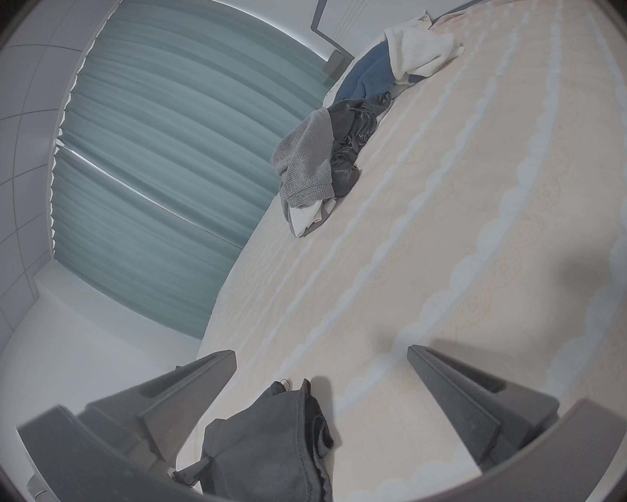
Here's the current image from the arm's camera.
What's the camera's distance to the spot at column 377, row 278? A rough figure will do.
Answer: 159 mm
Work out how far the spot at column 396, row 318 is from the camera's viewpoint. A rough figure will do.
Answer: 124 mm
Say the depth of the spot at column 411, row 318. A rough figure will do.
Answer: 114 mm
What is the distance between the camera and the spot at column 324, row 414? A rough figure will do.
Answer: 125 mm
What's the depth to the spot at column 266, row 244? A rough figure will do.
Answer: 667 mm
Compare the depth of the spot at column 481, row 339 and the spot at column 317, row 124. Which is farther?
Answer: the spot at column 317, row 124
